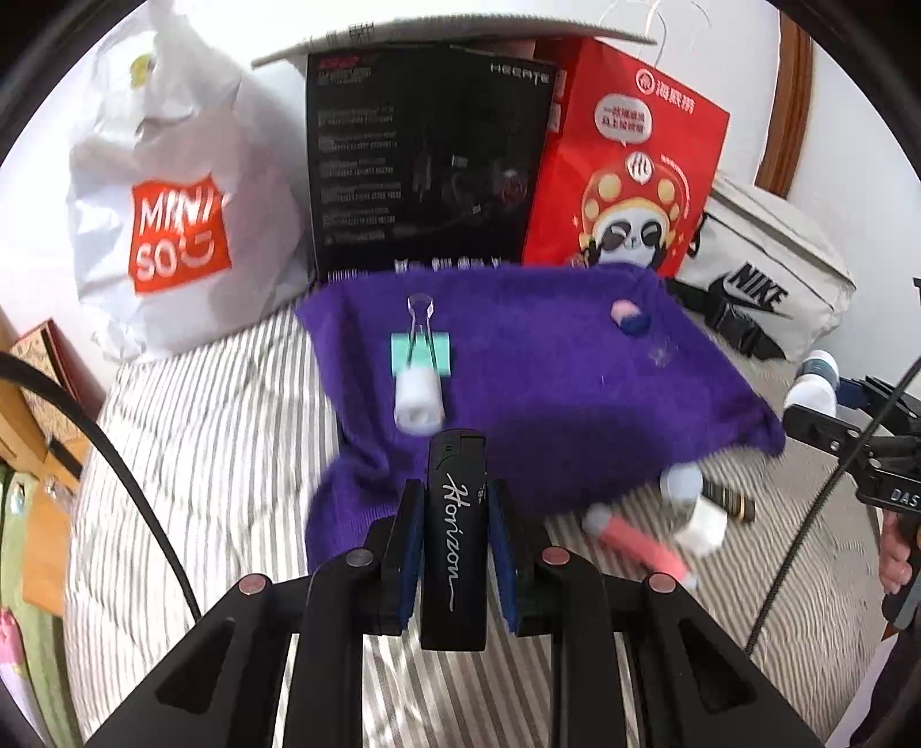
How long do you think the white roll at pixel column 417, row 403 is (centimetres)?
4.2 cm
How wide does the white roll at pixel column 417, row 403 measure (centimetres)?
2.7 cm
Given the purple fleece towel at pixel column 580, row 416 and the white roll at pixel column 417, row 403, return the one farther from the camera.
the purple fleece towel
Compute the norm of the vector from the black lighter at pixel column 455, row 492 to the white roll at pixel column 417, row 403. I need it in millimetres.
91 mm
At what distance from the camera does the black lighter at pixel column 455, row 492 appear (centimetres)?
11.7 cm
